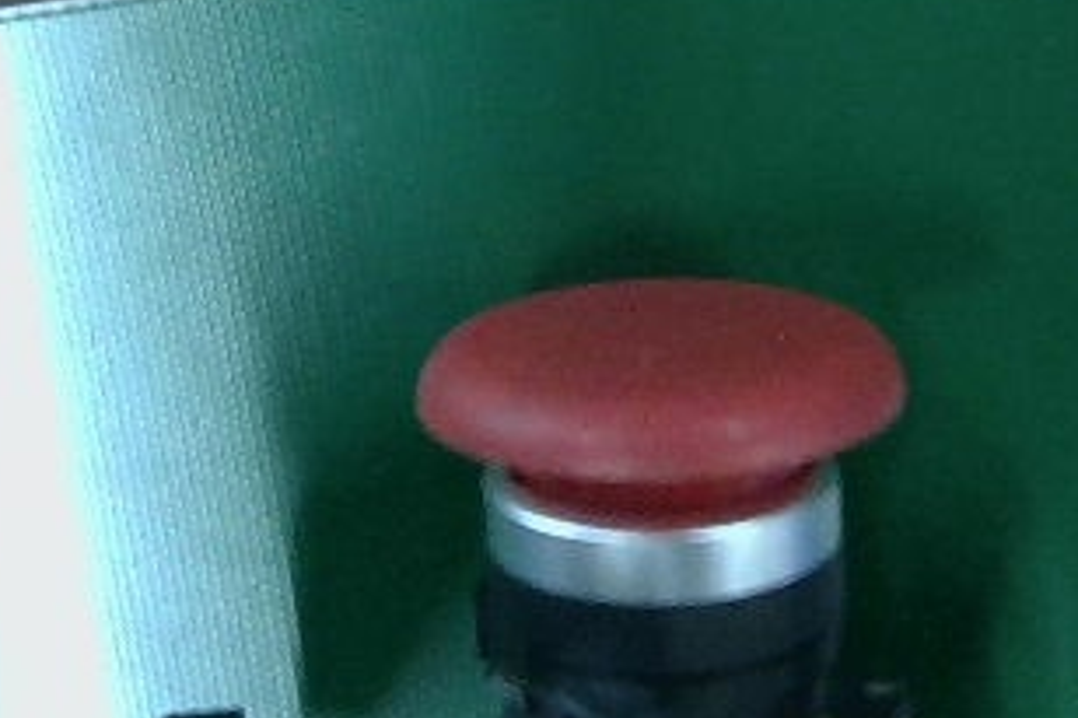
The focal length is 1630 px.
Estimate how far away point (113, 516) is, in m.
0.159
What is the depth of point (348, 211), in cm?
15.3
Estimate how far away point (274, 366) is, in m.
0.156
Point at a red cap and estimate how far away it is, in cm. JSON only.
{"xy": [666, 401], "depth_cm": 13.2}
